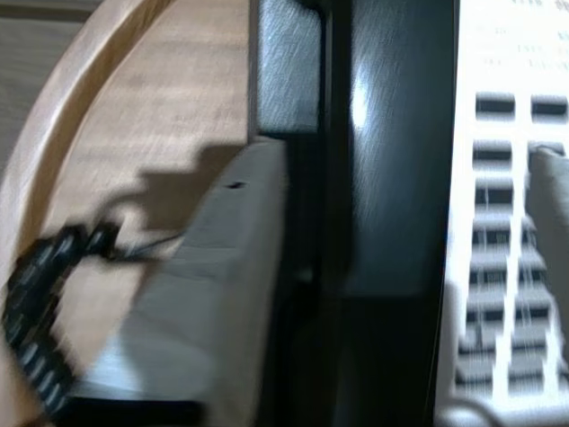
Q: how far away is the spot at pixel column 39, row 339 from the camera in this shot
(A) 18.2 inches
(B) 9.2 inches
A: (B)
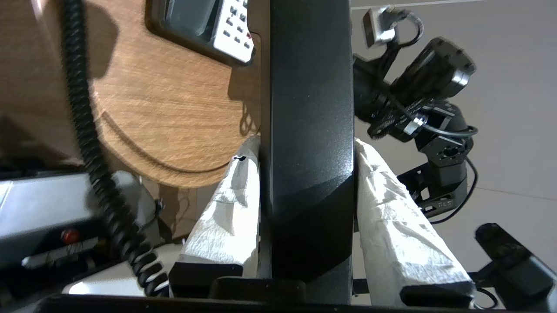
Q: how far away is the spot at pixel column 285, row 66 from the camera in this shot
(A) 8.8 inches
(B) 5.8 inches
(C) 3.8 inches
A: (C)
